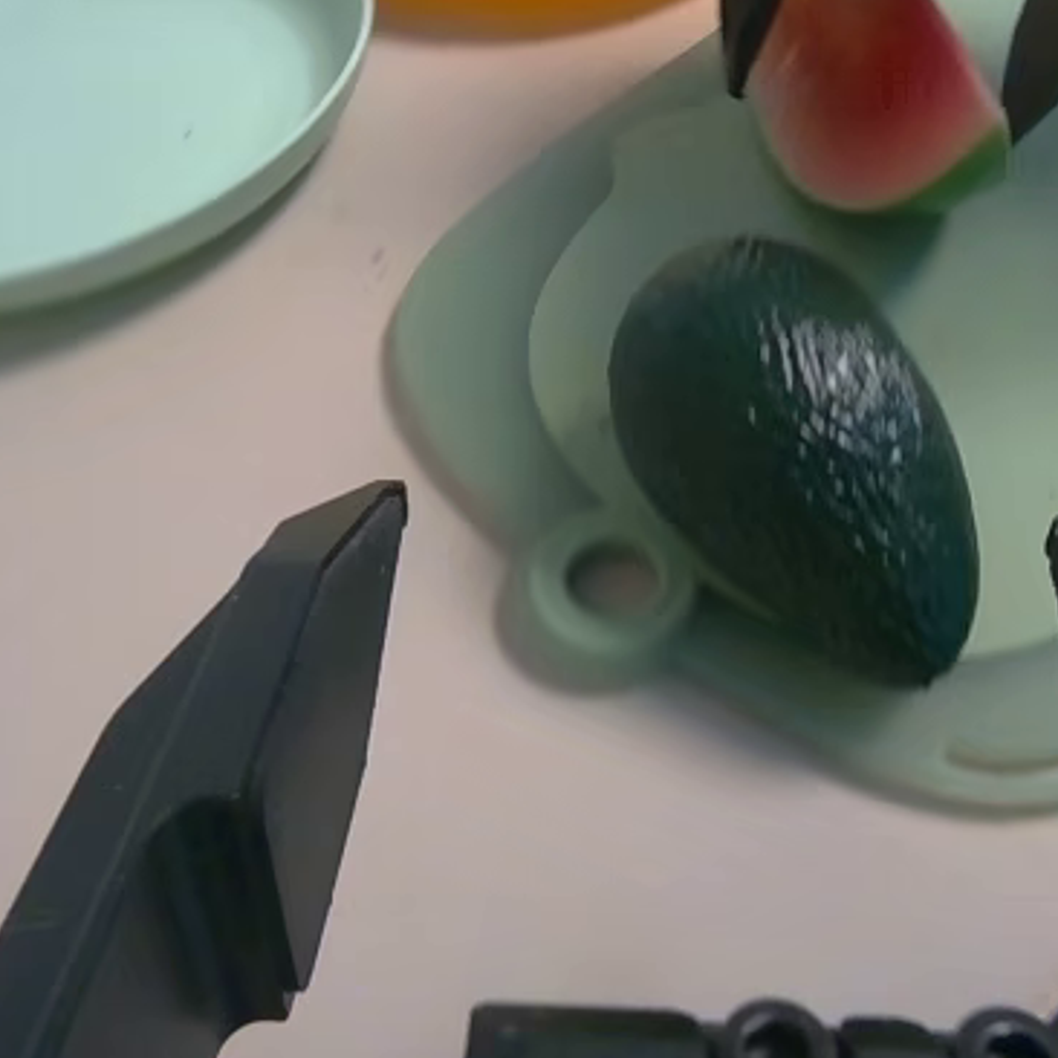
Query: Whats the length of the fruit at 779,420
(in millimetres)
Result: Around 86 mm, longest side.
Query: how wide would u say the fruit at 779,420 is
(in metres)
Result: About 0.05 m.
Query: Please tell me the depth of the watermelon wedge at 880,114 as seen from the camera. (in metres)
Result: Close to 0.25 m.
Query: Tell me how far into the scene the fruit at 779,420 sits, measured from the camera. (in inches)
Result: I'd say 8 in.
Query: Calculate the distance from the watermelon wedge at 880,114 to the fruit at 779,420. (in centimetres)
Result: Estimated: 9 cm.
